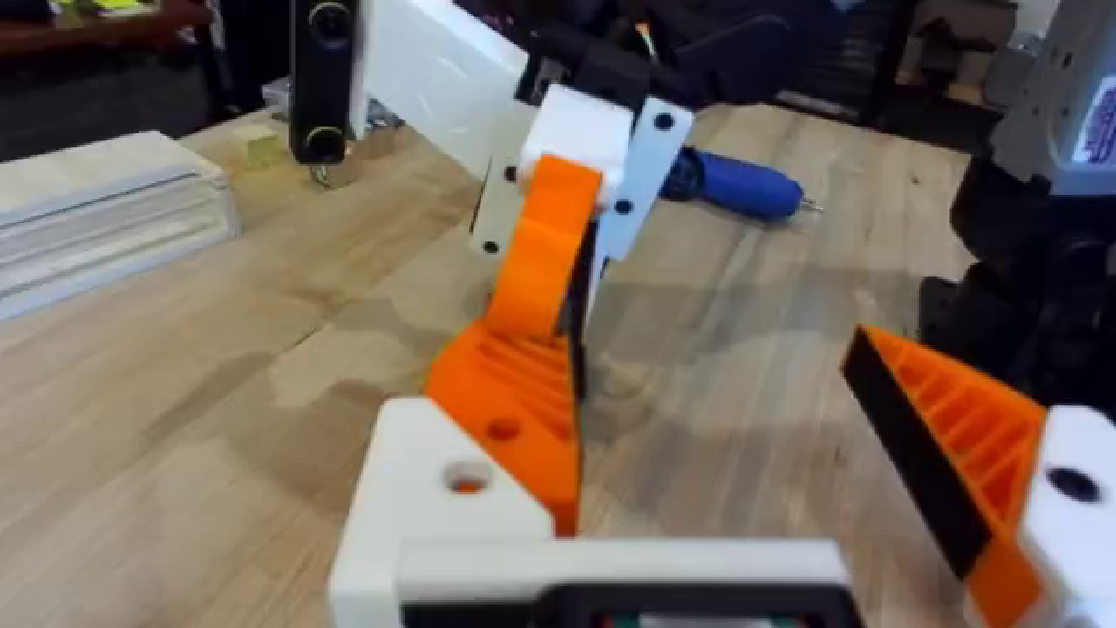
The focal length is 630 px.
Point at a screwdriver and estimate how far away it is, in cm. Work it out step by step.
Position in the image: (734, 184)
Edge pixels: (738, 213), (749, 164)
Size in the image = sqrt((749 - 738)**2 + (213 - 164)**2) = 50 px
True size ~ 4.7 cm
Distance from the camera = focal length * true size / size in the image = 630 * 4.7 / 50 = 59.2 cm
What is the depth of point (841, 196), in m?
0.68
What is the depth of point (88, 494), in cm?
31.2
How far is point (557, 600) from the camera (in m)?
0.09
